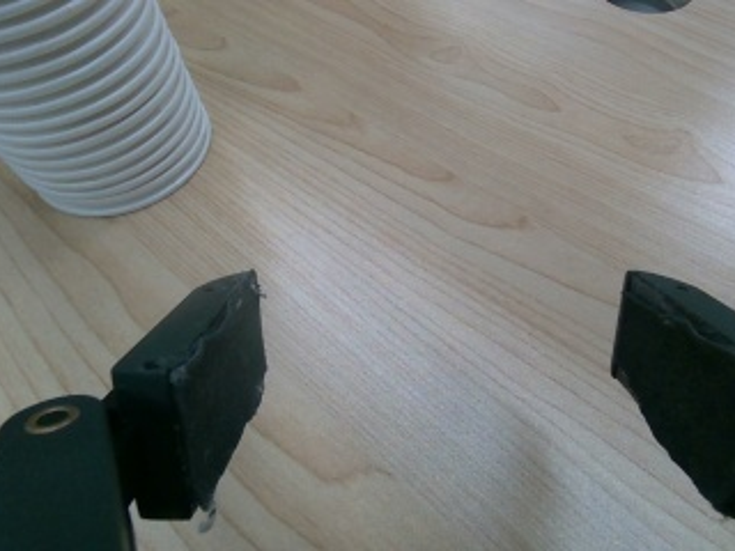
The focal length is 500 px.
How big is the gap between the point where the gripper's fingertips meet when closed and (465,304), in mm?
52

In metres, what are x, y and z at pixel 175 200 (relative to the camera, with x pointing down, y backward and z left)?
(-0.028, -0.194, 0.072)

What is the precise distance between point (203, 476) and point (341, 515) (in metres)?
0.07

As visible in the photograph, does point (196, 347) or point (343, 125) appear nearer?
point (196, 347)

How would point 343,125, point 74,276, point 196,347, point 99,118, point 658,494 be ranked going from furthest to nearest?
1. point 343,125
2. point 74,276
3. point 99,118
4. point 658,494
5. point 196,347

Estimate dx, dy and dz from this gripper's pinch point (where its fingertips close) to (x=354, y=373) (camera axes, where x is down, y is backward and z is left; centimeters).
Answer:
(2.1, -4.1, 1.9)

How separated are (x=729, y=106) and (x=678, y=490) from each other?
15.7cm

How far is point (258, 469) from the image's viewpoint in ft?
0.46

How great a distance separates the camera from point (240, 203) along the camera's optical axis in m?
0.19

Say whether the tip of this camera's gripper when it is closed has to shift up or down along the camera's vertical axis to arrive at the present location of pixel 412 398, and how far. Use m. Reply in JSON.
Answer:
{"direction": "down", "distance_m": 0.028}

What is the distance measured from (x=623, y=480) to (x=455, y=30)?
202 mm

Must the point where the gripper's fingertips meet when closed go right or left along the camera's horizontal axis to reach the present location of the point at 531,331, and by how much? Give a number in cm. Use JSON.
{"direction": "right", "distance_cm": 3.6}

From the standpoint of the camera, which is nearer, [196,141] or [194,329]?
[194,329]

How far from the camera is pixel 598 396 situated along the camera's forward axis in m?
0.14

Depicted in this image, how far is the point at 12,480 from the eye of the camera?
0.06 metres

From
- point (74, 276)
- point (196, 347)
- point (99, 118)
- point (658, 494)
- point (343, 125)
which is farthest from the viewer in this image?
point (343, 125)

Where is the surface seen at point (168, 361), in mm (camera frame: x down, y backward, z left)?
(12, -69, 27)

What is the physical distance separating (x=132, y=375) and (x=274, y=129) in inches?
6.31

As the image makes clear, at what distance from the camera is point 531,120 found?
0.20 metres

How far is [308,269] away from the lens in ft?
0.57

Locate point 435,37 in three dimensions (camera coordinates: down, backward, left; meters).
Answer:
(-0.111, -0.231, -0.032)

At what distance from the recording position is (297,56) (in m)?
0.23

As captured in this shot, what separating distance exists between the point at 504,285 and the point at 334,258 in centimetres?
5.9

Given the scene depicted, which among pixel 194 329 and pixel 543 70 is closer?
pixel 194 329

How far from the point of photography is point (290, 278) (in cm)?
17.2

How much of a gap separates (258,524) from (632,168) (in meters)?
0.17

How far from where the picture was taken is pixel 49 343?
6.63 inches
